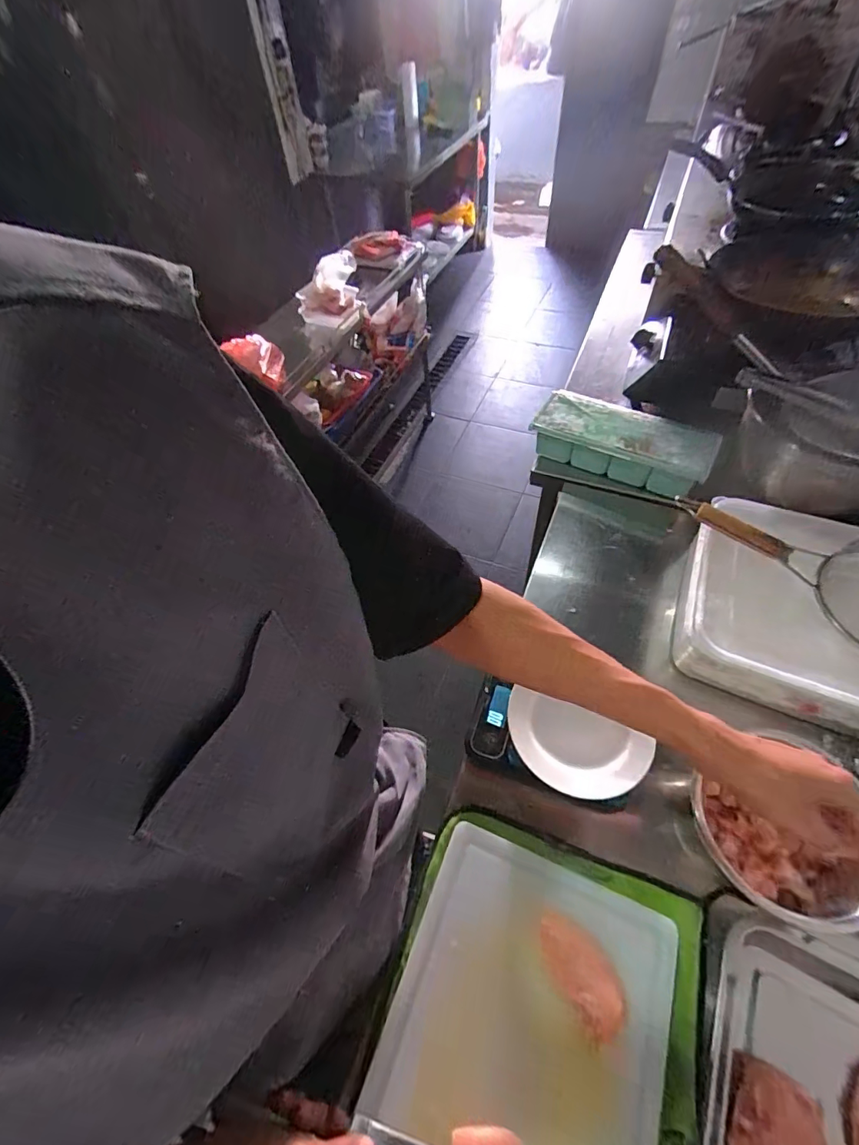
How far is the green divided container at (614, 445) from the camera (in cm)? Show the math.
Edges: (531, 422), (710, 473)
Physical span ≈ 34.1 cm
Span in the image = √((710 - 531)² + (473 - 422)²) = 186 px
Focal length ≈ 460 px
Distance from the camera = focal length · physical span / span in the image = 460 · 34.1 / 186 = 84.3 cm
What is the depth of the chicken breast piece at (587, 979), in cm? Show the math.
Edges: (543, 914), (621, 1032)
Physical span ≈ 13.5 cm
Span in the image = √((621 - 543)² + (1032 - 914)²) = 141 px
Distance from the camera = focal length · physical span / span in the image = 460 · 13.5 / 141 = 44.0 cm
